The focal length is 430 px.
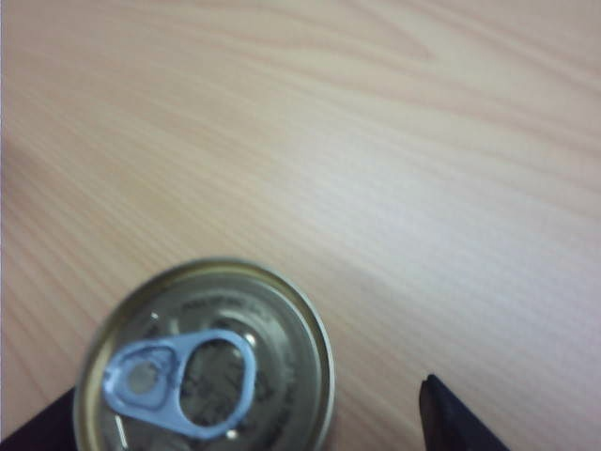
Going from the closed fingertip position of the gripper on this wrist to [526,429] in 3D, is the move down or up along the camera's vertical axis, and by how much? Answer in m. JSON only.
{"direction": "down", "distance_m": 0.018}

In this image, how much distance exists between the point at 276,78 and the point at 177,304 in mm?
125

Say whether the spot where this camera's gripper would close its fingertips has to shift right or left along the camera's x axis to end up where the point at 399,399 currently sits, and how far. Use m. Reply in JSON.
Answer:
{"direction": "right", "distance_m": 0.035}

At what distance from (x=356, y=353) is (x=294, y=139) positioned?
89 millimetres

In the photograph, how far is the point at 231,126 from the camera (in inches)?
7.15

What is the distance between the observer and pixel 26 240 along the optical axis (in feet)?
0.54

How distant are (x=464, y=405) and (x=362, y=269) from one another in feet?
0.16

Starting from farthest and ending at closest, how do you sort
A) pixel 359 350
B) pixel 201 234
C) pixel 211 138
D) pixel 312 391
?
pixel 211 138, pixel 201 234, pixel 359 350, pixel 312 391

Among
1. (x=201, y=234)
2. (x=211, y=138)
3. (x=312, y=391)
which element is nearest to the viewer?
(x=312, y=391)

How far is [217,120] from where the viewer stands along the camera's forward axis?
0.604 feet

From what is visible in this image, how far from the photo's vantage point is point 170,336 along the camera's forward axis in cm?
10.0

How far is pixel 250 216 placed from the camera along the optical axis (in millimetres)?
158

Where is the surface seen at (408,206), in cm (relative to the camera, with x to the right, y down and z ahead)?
(3.7, -0.6, 15.3)

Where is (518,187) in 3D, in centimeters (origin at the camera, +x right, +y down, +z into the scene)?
(7.5, -1.3, 15.2)

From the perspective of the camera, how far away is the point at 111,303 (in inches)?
5.74

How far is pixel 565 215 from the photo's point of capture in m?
0.14

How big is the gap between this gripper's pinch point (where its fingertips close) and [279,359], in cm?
0.7

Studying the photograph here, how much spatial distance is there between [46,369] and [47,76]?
148 millimetres

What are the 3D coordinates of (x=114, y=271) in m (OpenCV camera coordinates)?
(-0.068, 0.017, 0.152)

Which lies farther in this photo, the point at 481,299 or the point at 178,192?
the point at 178,192

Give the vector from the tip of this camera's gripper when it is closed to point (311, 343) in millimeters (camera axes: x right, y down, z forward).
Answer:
(10, -10, 2)

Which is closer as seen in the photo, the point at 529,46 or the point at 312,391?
the point at 312,391

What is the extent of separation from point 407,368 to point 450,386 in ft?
0.04

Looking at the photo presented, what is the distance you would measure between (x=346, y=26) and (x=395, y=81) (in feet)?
0.14

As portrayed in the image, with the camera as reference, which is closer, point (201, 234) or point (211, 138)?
point (201, 234)

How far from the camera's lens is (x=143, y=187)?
170 mm

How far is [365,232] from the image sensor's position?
15.0 cm
